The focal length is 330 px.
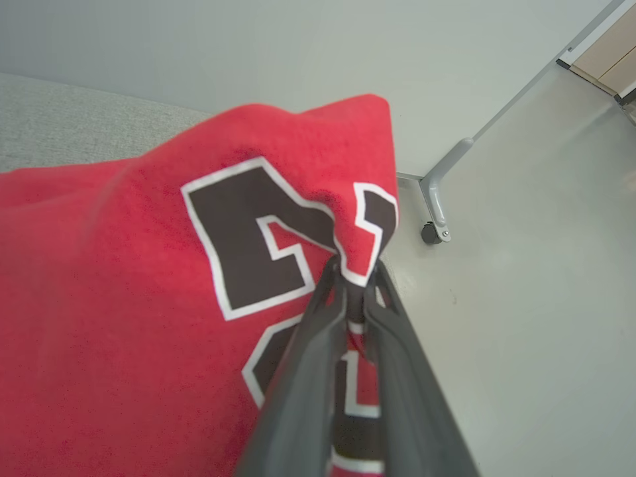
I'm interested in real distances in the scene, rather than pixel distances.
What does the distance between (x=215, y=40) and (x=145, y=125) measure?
0.297m

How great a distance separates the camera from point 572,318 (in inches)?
38.15

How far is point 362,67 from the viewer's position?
58.7 cm

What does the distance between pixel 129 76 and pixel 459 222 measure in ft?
3.017

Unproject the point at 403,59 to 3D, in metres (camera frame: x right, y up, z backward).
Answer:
(0.156, 0.325, -0.582)

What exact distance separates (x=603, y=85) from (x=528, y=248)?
9.863 ft

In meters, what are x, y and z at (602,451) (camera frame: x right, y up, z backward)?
(0.720, -0.542, -0.747)

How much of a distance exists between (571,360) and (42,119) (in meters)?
1.209

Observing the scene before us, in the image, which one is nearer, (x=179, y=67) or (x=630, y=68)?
(x=179, y=67)

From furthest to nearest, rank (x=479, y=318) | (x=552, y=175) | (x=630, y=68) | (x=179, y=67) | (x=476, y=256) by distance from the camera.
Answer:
(x=630, y=68) > (x=552, y=175) > (x=476, y=256) > (x=479, y=318) > (x=179, y=67)

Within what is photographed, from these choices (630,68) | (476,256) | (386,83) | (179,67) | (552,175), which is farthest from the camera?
(630,68)

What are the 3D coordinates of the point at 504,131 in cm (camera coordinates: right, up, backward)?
(87.5, 50.1, -146.5)

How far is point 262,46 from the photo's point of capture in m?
0.529

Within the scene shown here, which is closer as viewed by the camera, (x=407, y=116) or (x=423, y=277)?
(x=407, y=116)

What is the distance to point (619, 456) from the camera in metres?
0.757

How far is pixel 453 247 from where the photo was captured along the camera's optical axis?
37.59 inches

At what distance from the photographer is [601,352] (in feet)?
3.069

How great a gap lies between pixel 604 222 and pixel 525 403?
3.725 feet

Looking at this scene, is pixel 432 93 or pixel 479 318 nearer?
pixel 432 93

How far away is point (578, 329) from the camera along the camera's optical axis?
951mm

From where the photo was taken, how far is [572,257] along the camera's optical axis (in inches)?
45.28

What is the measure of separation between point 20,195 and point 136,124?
156mm

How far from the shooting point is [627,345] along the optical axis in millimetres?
995
